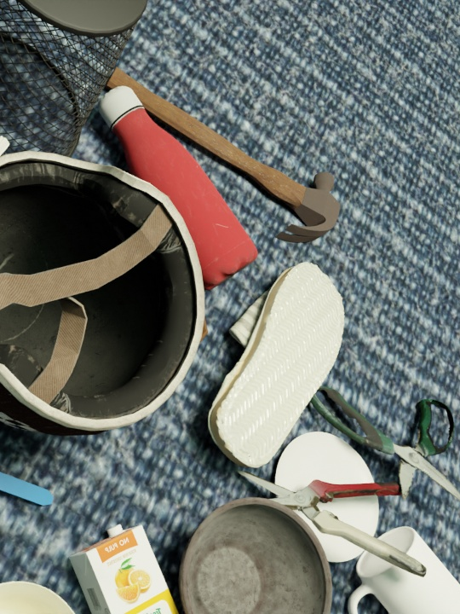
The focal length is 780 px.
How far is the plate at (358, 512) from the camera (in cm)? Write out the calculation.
Edges: (286, 445), (361, 554)
Real size across the line of sight ~ 13.9 cm
Apparent size = sqrt((361 - 286)**2 + (554 - 445)**2) = 132 px
Depth = focal length * real size / apparent size = 780 * 13.9 / 132 = 82.1 cm
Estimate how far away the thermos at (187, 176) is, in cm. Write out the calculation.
Edges: (113, 87), (235, 272)
Real size across the line of sight ~ 24.0 cm
Apparent size = sqrt((235 - 113)**2 + (272 - 87)**2) = 222 px
Depth = focal length * real size / apparent size = 780 * 24.0 / 222 = 84.3 cm
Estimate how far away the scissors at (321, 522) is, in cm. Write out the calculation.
Edges: (238, 472), (425, 574)
Real size across the line of sight ~ 20.9 cm
Apparent size = sqrt((425 - 238)**2 + (574 - 472)**2) = 213 px
Depth = focal length * real size / apparent size = 780 * 20.9 / 213 = 76.5 cm
